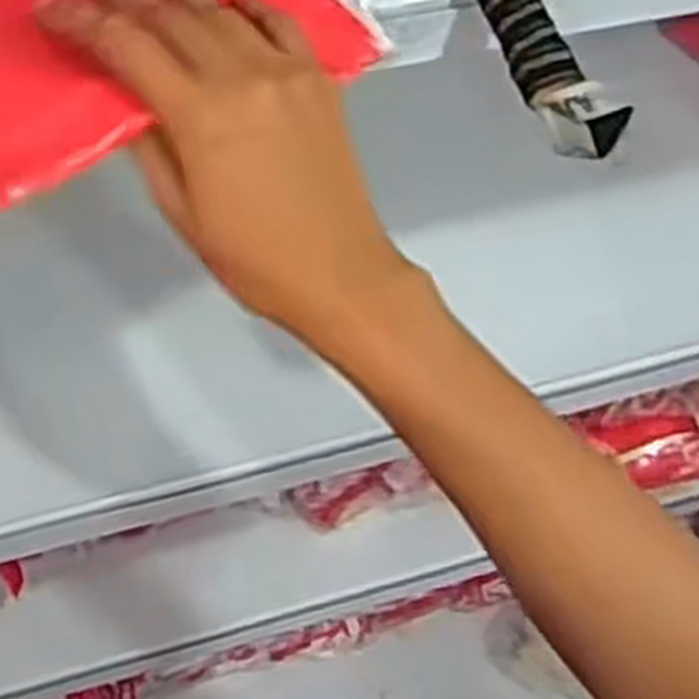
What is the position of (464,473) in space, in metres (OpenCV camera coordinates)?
(0.040, 0.044, 0.447)

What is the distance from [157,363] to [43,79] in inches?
16.59

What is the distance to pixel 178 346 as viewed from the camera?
0.818 meters

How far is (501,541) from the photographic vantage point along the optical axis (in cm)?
45.4

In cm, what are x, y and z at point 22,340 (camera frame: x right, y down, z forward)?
(-21.7, -0.6, 80.4)

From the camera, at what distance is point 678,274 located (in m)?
1.063

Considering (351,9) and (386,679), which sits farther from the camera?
(386,679)

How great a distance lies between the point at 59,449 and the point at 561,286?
1.662 feet

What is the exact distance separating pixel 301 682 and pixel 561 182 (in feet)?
2.076

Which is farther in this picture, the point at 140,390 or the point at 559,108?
the point at 140,390

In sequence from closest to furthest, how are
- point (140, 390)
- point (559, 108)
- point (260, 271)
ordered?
point (260, 271), point (559, 108), point (140, 390)

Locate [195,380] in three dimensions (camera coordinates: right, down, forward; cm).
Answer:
(-10.1, 2.0, 80.8)

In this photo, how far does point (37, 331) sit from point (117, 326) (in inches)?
2.10

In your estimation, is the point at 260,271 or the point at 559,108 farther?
the point at 559,108

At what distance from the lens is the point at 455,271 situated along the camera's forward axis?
3.653ft

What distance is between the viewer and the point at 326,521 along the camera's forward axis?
1111 millimetres

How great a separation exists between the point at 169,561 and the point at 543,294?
402 millimetres

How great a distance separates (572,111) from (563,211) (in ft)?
2.027

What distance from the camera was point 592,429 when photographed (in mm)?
1076

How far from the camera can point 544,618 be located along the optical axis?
462 mm

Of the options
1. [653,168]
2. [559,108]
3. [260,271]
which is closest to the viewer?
[260,271]

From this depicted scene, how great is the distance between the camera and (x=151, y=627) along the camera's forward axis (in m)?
1.061

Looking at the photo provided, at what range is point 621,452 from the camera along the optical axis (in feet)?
3.682
